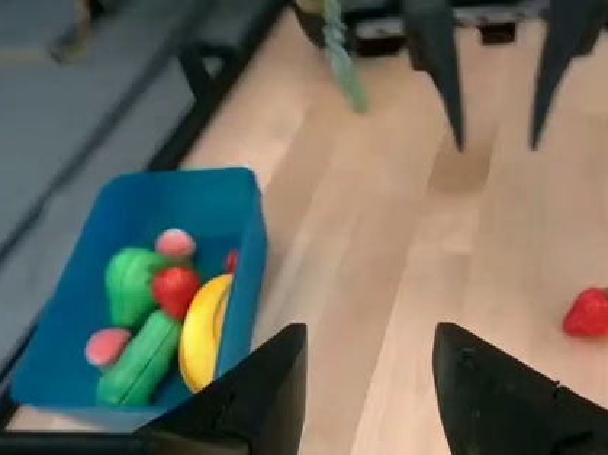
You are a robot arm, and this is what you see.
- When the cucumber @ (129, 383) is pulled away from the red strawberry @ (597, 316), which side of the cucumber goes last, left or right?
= right
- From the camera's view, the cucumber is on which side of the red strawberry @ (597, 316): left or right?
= left
